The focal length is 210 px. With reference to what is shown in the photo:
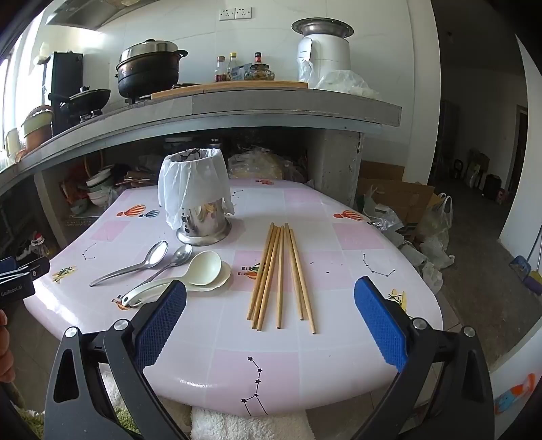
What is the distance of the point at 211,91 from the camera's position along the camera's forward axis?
0.451 m

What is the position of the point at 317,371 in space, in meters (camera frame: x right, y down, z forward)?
(0.055, 0.164, 0.184)

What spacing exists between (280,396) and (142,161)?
112.5 cm

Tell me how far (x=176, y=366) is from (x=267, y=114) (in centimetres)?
59.1

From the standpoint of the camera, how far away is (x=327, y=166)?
0.630m

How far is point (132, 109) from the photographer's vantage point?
1.469ft

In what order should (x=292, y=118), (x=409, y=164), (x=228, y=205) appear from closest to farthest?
(x=228, y=205)
(x=292, y=118)
(x=409, y=164)

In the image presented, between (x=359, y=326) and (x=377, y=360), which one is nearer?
(x=377, y=360)

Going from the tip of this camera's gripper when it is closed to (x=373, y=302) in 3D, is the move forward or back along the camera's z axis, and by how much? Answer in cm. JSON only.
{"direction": "back", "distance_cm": 4.2}

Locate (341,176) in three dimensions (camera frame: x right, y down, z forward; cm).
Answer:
(24.2, -15.5, 64.5)

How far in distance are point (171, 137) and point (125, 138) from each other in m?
0.380

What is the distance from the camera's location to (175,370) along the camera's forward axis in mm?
176

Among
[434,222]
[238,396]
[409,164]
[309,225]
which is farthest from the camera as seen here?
[409,164]

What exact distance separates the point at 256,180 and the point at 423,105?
124.8 cm

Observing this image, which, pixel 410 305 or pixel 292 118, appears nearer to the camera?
pixel 410 305

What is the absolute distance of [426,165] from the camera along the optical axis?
3.740 ft

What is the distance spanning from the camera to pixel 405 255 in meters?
0.863

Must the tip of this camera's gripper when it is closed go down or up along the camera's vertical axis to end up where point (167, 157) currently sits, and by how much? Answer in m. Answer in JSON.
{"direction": "up", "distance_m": 0.160}

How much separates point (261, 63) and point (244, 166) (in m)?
0.629

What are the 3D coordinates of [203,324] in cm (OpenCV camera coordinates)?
(-8.5, 13.2, 24.1)

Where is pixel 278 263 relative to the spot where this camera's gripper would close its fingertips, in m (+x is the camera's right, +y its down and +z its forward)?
(0.016, 0.030, 0.216)

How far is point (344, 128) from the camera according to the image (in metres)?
0.556

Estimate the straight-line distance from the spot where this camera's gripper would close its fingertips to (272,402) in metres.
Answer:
0.148

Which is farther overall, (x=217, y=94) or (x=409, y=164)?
(x=409, y=164)

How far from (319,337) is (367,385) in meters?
0.088

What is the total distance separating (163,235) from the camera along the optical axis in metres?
0.415

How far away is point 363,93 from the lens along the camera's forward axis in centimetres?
55.7
